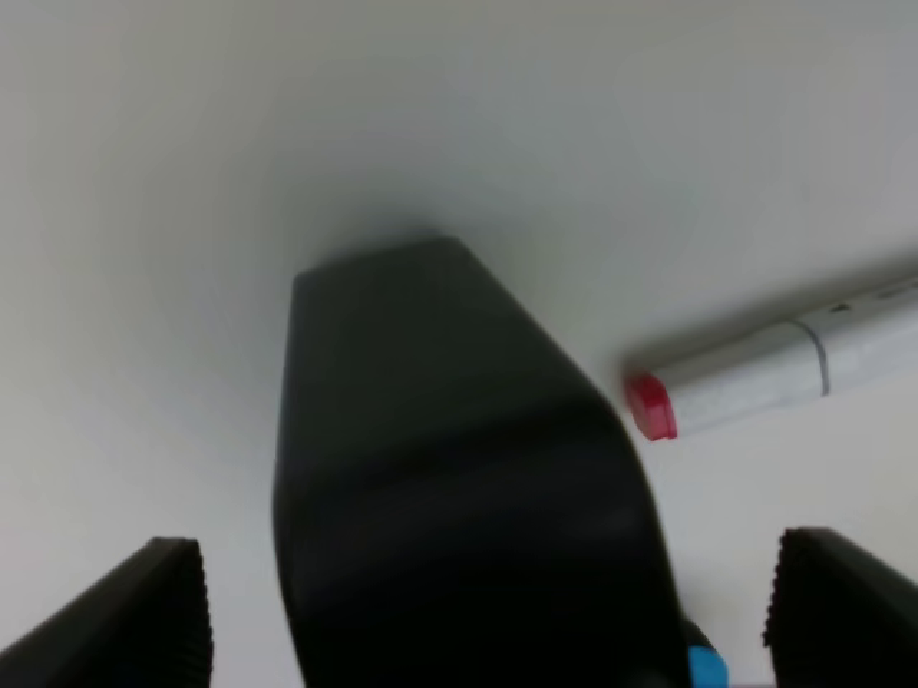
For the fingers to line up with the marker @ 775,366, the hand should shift 59 mm right.
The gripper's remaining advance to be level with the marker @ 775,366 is 58 mm.
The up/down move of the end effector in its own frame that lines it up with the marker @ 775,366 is 4 mm up.
